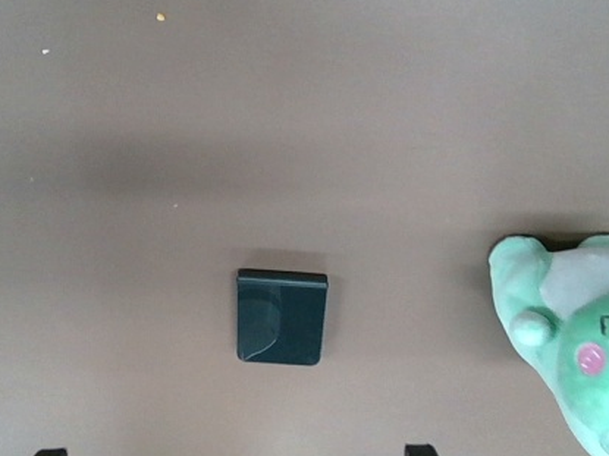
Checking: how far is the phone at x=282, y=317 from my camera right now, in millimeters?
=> 453 millimeters
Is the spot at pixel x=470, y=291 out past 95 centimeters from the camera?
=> no
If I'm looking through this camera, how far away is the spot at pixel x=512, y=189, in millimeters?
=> 416 millimeters
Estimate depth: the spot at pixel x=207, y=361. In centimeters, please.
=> 49.5 centimeters
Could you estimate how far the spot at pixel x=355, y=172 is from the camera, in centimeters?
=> 41.2 centimeters
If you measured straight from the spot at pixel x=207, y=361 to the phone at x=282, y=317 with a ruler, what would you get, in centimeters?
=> 9.2 centimeters
